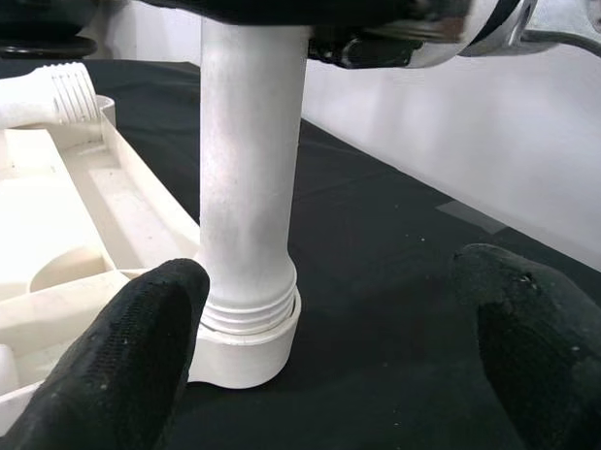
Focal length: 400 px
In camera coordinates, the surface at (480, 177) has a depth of 0.412 metres.
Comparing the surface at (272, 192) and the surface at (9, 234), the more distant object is the surface at (9, 234).
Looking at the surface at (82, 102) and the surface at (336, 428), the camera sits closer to the surface at (336, 428).
